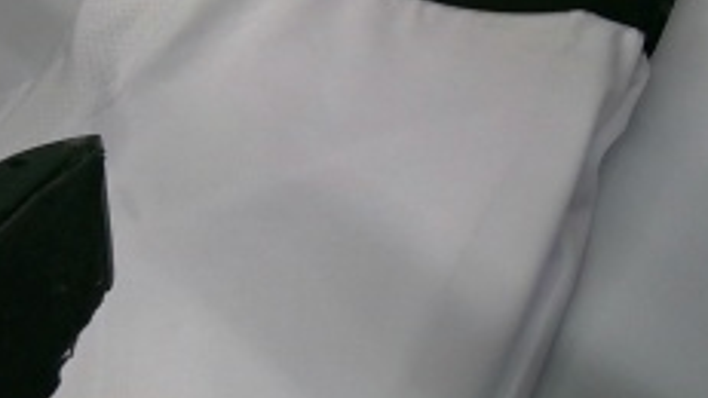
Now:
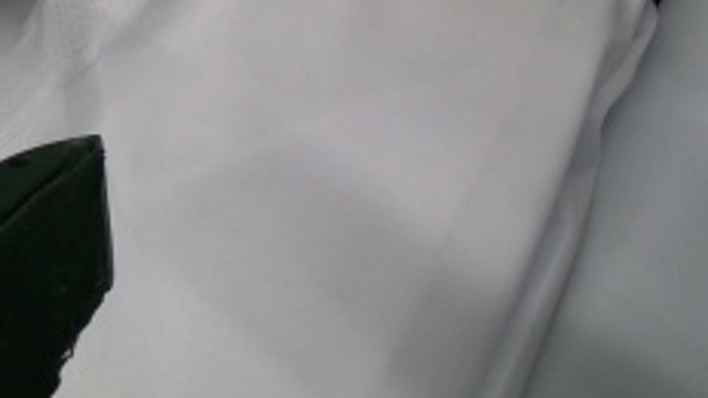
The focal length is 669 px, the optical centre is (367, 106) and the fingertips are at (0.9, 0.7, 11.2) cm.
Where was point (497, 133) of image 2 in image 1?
[502, 171]
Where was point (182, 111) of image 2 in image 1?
[204, 143]
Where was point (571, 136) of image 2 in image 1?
[572, 175]
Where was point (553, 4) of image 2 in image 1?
[555, 55]
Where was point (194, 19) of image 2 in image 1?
[217, 57]
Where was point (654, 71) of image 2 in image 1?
[647, 119]
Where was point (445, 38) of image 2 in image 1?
[454, 81]
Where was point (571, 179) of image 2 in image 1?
[571, 215]
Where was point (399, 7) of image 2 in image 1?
[413, 52]
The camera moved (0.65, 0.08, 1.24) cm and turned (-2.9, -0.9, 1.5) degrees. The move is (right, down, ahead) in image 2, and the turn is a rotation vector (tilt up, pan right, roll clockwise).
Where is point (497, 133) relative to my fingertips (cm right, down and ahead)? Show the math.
In image 1: (502, 171)
Lens distortion: small
Without the rotation = (502, 171) rotated by (2.9, 0.9, -1.5) degrees = (514, 133)
Parallax in x = 514 - 497 = 17 px
Pixels from centre = 514 - 367 = 147 px
Depth = (focal length * move right - pixels from centre * move ahead) / parallax = (669 * 0.65 - 147 * 1.24) / 17 = (434.85 - 182.28) / 17 = 252.57 / 17 = 14.9 cm
Right of the camera = (x - centre x) * depth / focal length = (497 - 367) * 14.9 / 669 = 2.9 cm
Down from the camera = (y - centre y) * depth / focal length = (133 - 106) * 14.9 / 669 = 0.6 cm
Offset = (right, down, depth) - fingertips = (2.9, 0.6, 14.9) - (0.9, 0.7, 11.2) = (2.0, -0.1, 3.7) cm
Between the fingers? no
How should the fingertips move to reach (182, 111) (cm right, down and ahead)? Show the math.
In image 1: (204, 143)
Lens distortion: small
Without the rotation = (204, 143) rotated by (2.9, 0.9, -1.5) degrees = (216, 113)
Parallax in x = 216 - 182 = 34 px
Pixels from centre = 216 - 367 = -151 px
Depth = (focal length * move right - pixels from centre * move ahead) / parallax = (669 * 0.65 - (-151) * 1.24) / 34 = (434.85 - (-187.24)) / 34 = 622.09 / 34 = 18.3 cm
Right of the camera = (x - centre x) * depth / focal length = (182 - 367) * 18.3 / 669 = -5.1 cm
Down from the camera = (y - centre y) * depth / focal length = (111 - 106) * 18.3 / 669 = 0.1 cm
Offset = (right, down, depth) - fingertips = (-5.1, 0.1, 18.3) - (0.9, 0.7, 11.2) = (-6.0, -0.6, 7.1) cm
Between the fingers? no
